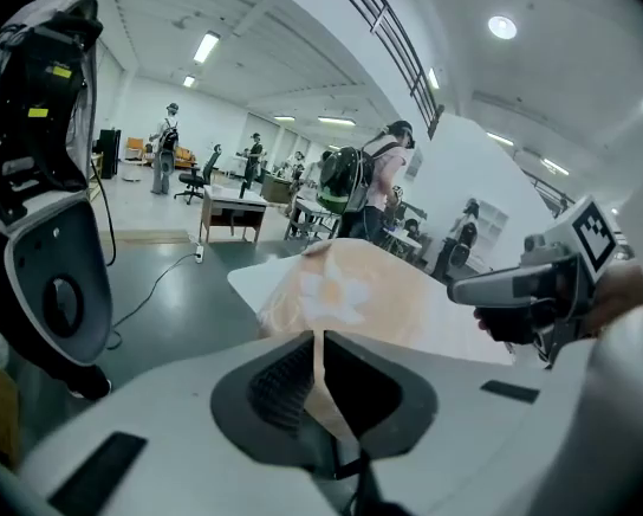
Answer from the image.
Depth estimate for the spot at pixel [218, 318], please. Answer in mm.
1002 millimeters
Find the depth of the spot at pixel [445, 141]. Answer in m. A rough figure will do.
3.27 meters
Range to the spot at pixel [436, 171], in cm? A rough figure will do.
351 centimeters
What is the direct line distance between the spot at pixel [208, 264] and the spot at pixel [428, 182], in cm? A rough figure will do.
460 centimeters
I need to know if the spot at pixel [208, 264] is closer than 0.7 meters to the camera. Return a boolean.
False
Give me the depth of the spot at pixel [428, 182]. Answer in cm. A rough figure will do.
368 centimeters
